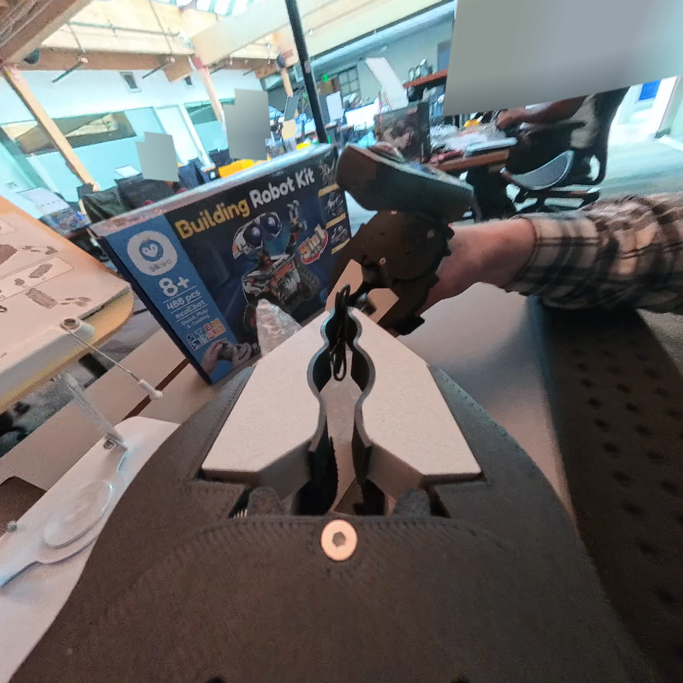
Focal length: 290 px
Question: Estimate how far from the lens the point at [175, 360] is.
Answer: 499 mm

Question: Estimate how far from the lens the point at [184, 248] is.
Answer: 325 mm

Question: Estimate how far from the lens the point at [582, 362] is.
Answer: 272 mm

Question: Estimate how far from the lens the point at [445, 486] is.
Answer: 61 mm

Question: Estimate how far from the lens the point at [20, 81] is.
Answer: 4313 mm

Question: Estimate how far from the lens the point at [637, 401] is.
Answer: 232 mm

